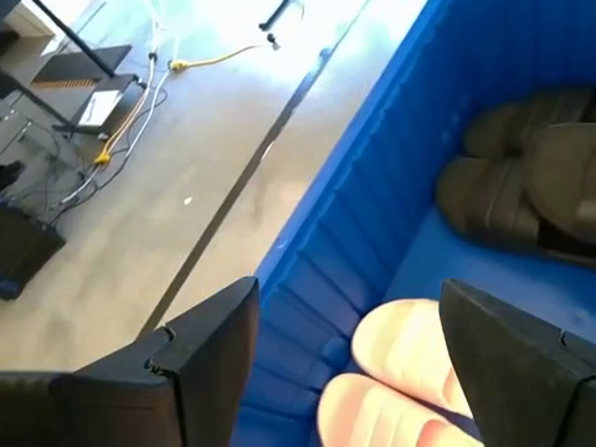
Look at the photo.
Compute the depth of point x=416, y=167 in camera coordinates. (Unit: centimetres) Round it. 46 cm
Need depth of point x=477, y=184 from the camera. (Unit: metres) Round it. 0.45 m
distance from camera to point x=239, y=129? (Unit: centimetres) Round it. 224 cm
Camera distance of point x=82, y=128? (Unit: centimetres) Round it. 280 cm
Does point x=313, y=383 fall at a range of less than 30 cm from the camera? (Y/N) N
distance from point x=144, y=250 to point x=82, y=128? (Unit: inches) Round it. 51 in
